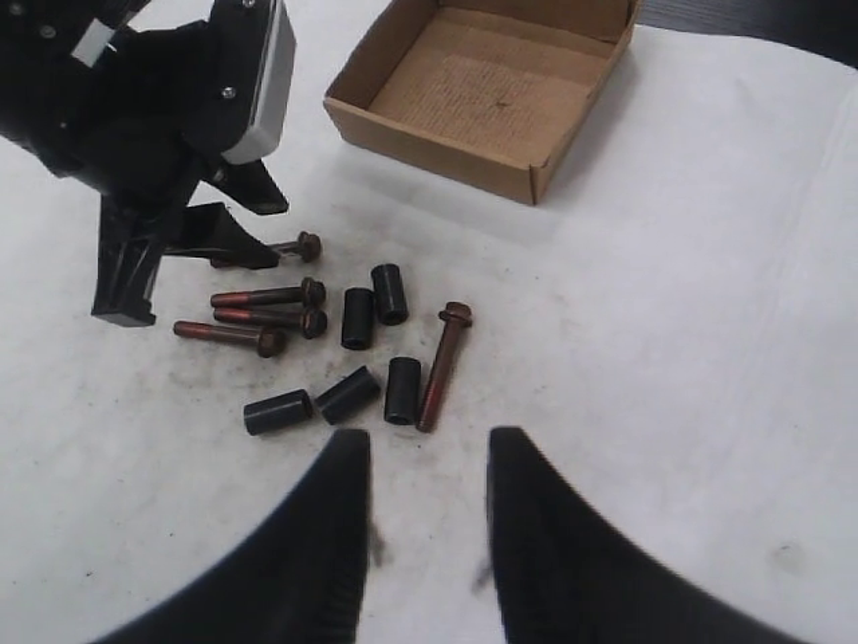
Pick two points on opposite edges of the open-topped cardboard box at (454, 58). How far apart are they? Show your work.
Actual span ~ 16.5 cm
Endpoints: (370, 29), (592, 106)
Span in the image = sqrt((592 - 370)**2 + (106 - 29)**2) = 235 px
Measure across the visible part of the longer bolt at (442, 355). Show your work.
Actual span ~ 7.5 cm
Endpoints: (417, 428), (461, 303)
Span in the image = sqrt((461 - 417)**2 + (428 - 303)**2) = 133 px
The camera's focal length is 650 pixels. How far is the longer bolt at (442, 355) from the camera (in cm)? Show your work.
Distance from the camera = focal length * actual span / span in the image = 650 * 7.5 / 133 = 36.7 cm
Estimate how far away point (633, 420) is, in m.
0.34
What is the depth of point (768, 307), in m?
0.35
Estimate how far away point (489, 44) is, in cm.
48.2
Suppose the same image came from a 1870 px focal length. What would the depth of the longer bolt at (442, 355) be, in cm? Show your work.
Distance from the camera = focal length * actual span / span in the image = 1870 * 7.5 / 133 = 105.5 cm
